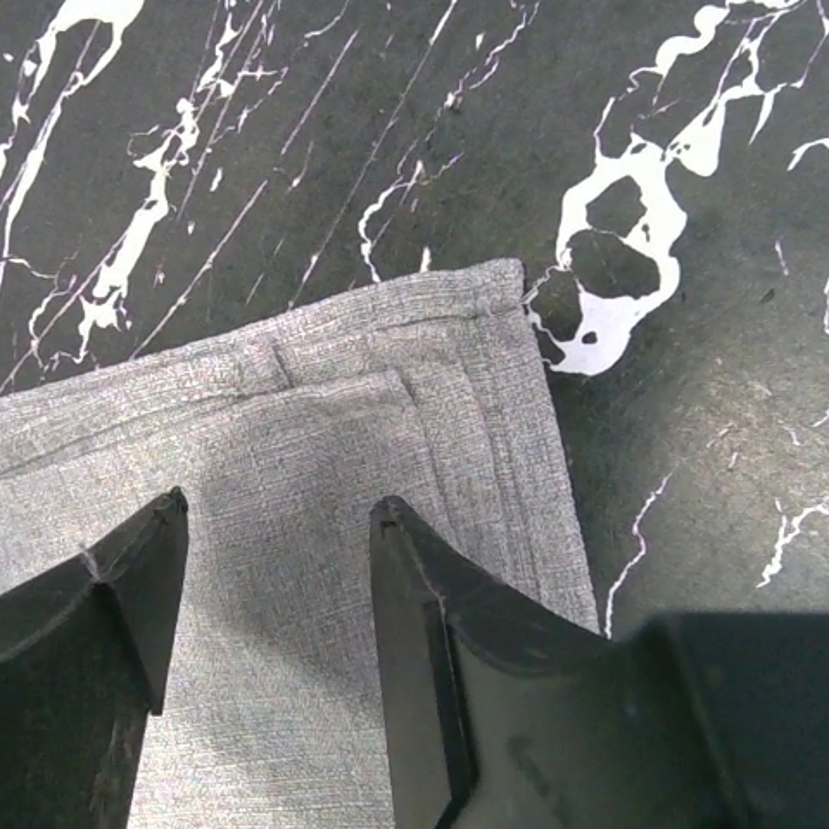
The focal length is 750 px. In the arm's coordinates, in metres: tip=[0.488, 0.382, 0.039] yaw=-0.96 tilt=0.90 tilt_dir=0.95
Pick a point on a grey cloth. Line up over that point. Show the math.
Grey cloth: pixel (368, 398)
Going straight down, the gripper lands at: (305, 499)
Gap right in the image ≈ 0.015 m
Gap up in the image ≈ 0.022 m
Image right, in the arm's axes = (cos(yaw), sin(yaw)) = (cos(-0.96), sin(-0.96)) = (0.574, -0.819)
Image up, in the arm's axes = (-sin(yaw), cos(yaw)) = (0.819, 0.574)
Move = gap right · image right + gap up · image up = 0.015 · (0.574, -0.819) + 0.022 · (0.819, 0.574) = (0.027, 0.000) m
Goal = tip + move = (0.488, 0.382) + (0.027, 0.000) = (0.515, 0.382) m
Distance to move = √(0.027² + 0.000²) = 0.027 m
Lined up before moving (within 0.02 m)? 0.027 ≥ 0.02, so no
